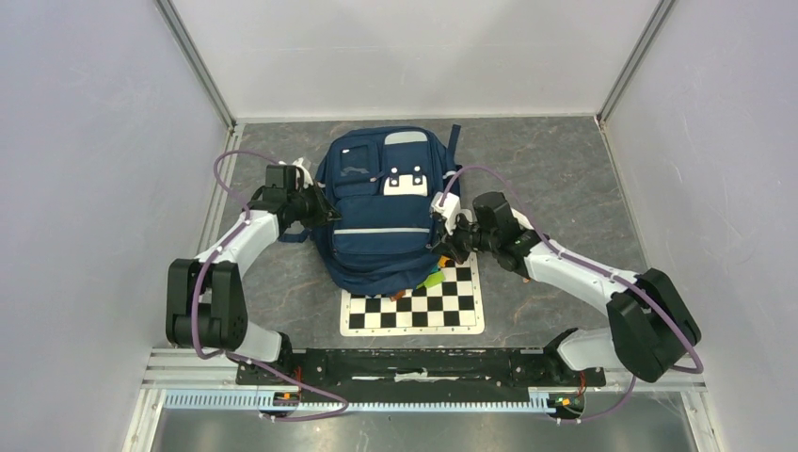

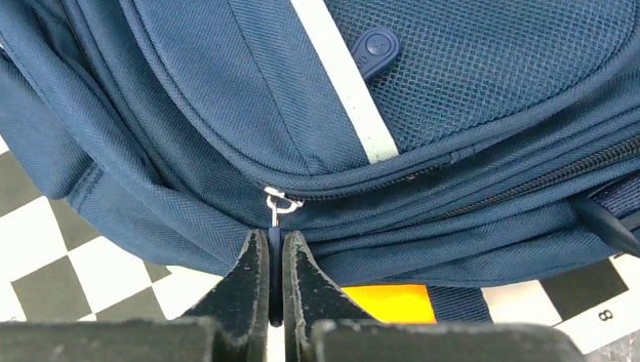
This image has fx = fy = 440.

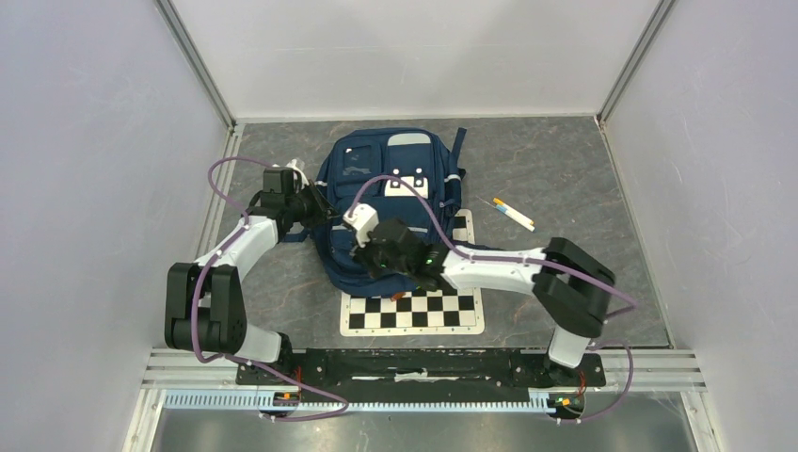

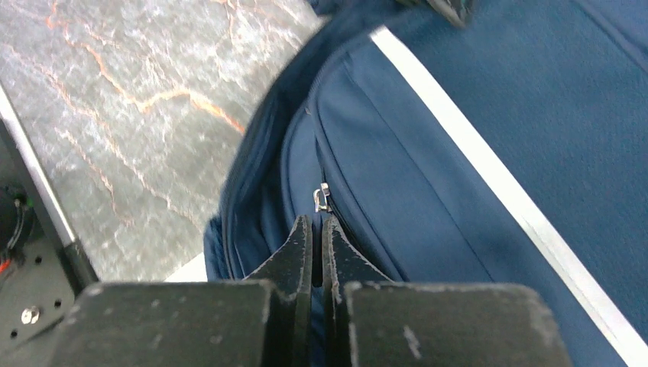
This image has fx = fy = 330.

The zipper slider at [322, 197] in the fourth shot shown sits 16 centimetres from the camera.
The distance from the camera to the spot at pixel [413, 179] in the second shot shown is 15 centimetres.
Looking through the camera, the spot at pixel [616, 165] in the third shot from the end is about 16 centimetres away.
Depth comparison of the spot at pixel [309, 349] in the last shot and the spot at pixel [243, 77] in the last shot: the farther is the spot at pixel [243, 77] in the last shot.
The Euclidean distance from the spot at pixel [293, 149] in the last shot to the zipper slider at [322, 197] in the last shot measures 4 centimetres.
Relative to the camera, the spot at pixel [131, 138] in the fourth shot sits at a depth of 28 centimetres.
